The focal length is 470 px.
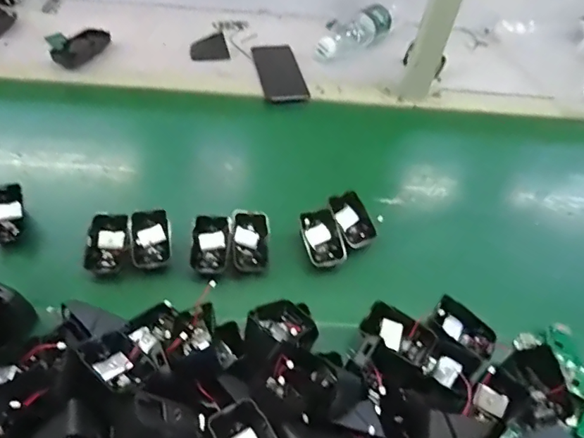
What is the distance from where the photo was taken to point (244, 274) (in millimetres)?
541

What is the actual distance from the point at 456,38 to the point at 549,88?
0.634 ft

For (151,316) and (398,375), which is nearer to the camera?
(398,375)

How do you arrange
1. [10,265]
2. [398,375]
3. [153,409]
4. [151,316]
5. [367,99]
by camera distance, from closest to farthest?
[153,409], [398,375], [151,316], [10,265], [367,99]

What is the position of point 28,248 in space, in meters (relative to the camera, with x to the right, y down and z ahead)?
(-0.315, 0.035, 0.548)

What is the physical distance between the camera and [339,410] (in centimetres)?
40.2

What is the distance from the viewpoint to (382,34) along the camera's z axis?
0.886 m

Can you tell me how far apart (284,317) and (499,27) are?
2.688ft

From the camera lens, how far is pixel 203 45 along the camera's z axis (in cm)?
83.6

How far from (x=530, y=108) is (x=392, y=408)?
663 millimetres

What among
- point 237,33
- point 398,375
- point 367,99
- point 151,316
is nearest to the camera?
point 398,375

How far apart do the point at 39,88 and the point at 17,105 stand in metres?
0.042

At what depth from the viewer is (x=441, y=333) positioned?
488 millimetres

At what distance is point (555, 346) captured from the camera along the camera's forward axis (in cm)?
52.5

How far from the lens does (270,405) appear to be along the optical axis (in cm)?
40.1

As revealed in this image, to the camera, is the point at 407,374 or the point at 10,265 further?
the point at 10,265

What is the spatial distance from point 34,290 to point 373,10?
74.0 cm

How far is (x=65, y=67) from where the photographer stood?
0.768 meters

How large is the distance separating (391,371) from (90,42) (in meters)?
0.718

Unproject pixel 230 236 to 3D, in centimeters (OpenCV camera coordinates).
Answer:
(-7.1, 2.0, 54.5)

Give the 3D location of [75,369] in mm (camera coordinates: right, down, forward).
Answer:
(-187, 130, 398)

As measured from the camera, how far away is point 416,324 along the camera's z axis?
47.2cm

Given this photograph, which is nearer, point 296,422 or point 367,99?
point 296,422
